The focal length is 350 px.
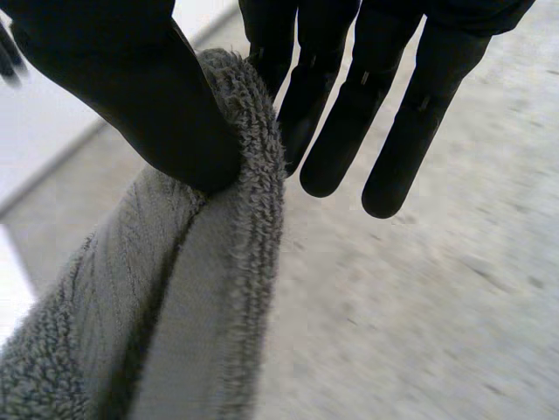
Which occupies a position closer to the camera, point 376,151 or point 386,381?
point 386,381

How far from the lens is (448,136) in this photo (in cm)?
59.7

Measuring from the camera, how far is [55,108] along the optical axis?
807 mm

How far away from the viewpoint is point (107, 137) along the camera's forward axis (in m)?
0.878

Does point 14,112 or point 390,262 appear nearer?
point 390,262

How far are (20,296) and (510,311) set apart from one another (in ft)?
2.742

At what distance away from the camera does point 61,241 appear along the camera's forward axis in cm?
74.8

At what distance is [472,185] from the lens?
1.788 ft

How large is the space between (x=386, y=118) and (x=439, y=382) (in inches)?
17.66

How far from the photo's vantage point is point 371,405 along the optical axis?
0.446 m

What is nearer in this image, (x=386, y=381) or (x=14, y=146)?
(x=386, y=381)

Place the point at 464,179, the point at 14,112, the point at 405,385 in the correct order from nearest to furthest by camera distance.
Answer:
1. the point at 405,385
2. the point at 464,179
3. the point at 14,112

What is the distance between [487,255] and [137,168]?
2.333 feet

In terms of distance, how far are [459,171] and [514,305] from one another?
218mm

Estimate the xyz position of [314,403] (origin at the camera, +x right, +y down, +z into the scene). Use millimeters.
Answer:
(52, 267, 465)

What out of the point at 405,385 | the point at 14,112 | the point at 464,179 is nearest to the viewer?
the point at 405,385

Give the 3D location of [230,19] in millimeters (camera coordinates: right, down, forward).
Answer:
(-130, -524, 958)

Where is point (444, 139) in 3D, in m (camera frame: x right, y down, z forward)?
(0.292, -0.118, 0.597)

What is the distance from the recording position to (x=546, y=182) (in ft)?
1.691

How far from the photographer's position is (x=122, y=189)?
0.774 meters

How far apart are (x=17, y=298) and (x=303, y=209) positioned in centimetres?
57.0

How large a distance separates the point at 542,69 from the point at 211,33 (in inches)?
30.55

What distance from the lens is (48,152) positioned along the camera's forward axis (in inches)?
33.54
